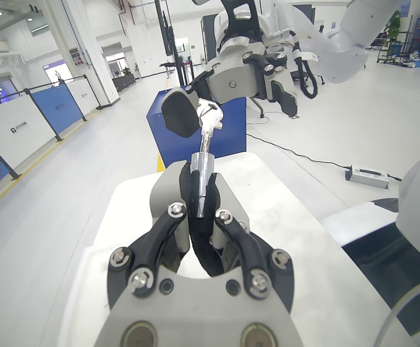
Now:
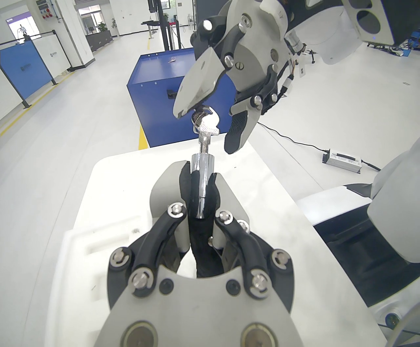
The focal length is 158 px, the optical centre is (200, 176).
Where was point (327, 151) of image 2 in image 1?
[349, 168]
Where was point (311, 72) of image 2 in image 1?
[322, 93]
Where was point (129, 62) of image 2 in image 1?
[149, 99]
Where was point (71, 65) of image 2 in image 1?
[99, 104]
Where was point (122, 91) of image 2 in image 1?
[143, 124]
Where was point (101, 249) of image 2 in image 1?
hidden
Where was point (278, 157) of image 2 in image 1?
[297, 176]
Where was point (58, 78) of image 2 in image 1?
[88, 115]
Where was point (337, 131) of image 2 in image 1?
[357, 147]
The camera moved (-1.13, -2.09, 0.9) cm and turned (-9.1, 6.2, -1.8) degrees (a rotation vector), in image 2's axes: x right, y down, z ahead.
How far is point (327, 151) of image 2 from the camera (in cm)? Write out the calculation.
In image 1: (349, 168)
Lens distortion: too large to triangulate
Estimated depth ≈ 134.7 cm
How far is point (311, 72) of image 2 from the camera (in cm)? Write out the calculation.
In image 1: (322, 93)
Lens distortion: too large to triangulate
Estimated depth ≈ 280.8 cm
